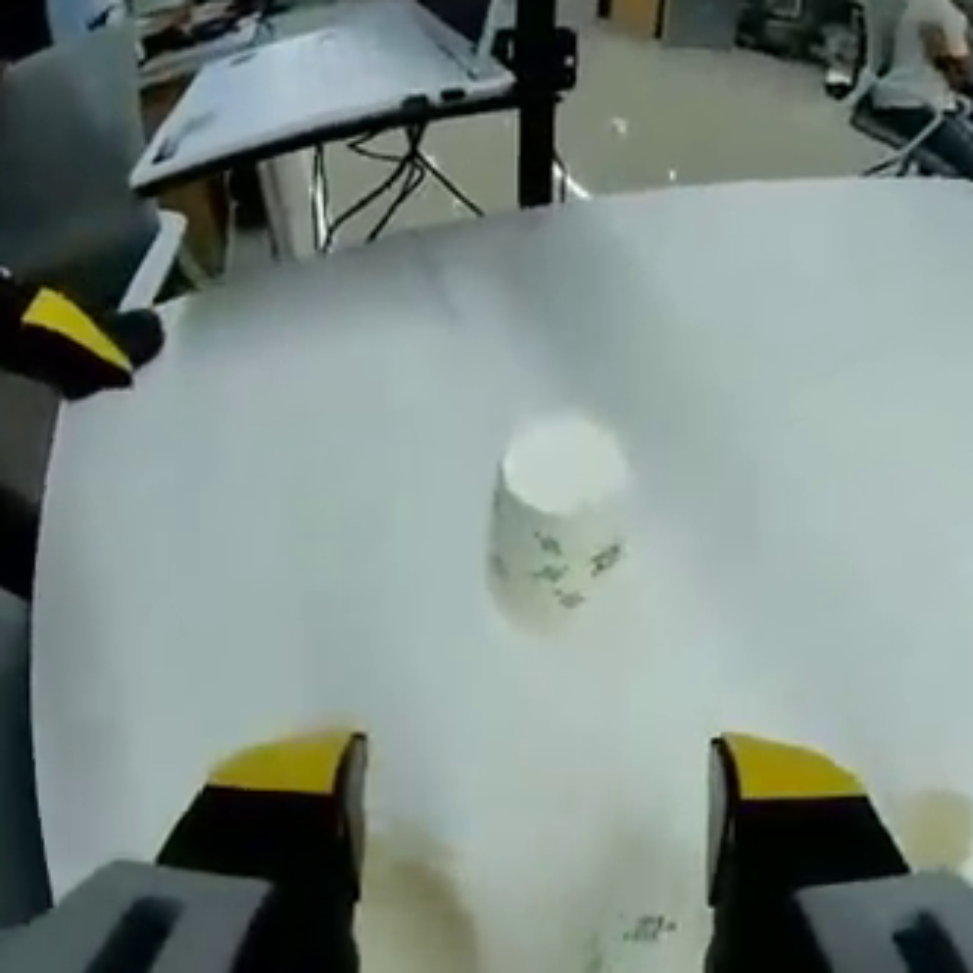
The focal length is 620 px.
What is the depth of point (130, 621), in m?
0.274
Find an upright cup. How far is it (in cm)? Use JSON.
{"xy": [398, 956], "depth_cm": 18.1}
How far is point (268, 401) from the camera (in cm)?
38.4
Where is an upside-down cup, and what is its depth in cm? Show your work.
Location: (559, 521)
Endpoints: (491, 513), (625, 530)
Span in pixels = sqrt((625 - 491)**2 + (530 - 513)**2) = 135 px
Real span ~ 5.6 cm
Depth = focal length * real span / span in pixels = 620 * 5.6 / 135 = 25.7 cm
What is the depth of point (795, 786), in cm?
8.1
